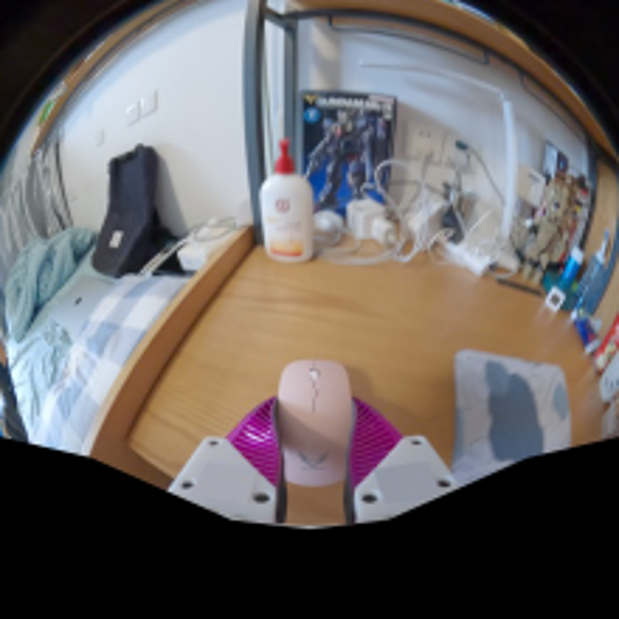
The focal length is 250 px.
Operator: Which is nearer to the camera, would you say: the spot at x=333, y=426 or the spot at x=164, y=457?
Robot: the spot at x=333, y=426
Operator: I'd like the distance from the camera to the spot at x=209, y=355.
Robot: 0.291 metres
Operator: How far from the camera would you say the spot at x=215, y=285 is?
Robot: 0.369 metres
Operator: Identify the one closer to the camera: the spot at x=158, y=358 or the spot at x=254, y=192.
Robot: the spot at x=158, y=358
Operator: Tell me how far into the scene the spot at x=175, y=488 sits, measured from the camera.
Robot: 0.057 metres
